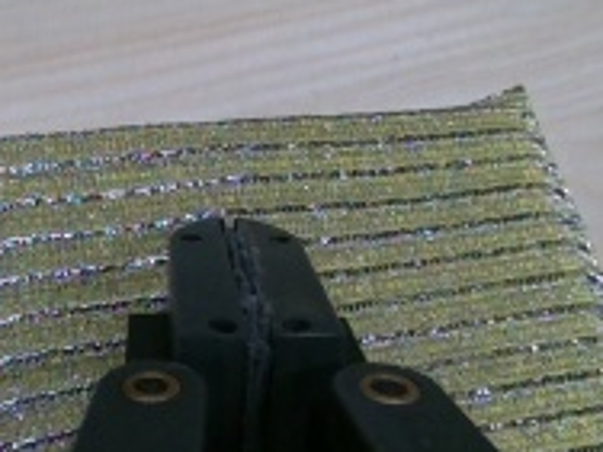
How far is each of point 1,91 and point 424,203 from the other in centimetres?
10.4

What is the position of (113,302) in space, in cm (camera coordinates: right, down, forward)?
(-3.2, 1.3, 11.6)

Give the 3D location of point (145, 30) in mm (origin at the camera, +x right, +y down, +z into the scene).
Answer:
(-40, -51, 177)

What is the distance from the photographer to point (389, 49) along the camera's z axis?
0.609 ft

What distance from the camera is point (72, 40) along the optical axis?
173 millimetres

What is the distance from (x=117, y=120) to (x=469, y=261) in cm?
8.6

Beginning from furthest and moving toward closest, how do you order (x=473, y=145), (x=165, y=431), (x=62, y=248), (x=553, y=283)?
(x=473, y=145) → (x=553, y=283) → (x=62, y=248) → (x=165, y=431)

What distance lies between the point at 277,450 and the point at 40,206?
0.220 feet

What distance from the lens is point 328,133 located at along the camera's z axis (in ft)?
0.523

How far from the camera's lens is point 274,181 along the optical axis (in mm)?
146

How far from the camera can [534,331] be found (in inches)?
5.58

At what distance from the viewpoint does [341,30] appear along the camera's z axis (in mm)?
186

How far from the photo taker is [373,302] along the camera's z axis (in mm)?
134

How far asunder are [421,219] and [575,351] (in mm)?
38

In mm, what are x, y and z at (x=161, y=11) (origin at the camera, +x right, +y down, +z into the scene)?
(-37, -56, 180)

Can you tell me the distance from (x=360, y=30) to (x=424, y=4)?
0.020m

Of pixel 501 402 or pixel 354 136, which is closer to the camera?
pixel 501 402

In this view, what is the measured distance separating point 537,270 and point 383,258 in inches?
1.28

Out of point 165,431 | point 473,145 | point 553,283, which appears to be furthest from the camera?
point 473,145

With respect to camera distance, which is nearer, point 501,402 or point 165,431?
point 165,431

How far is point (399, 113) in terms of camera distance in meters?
0.171

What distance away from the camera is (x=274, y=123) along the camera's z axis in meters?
0.157

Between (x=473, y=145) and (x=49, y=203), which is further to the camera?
(x=473, y=145)
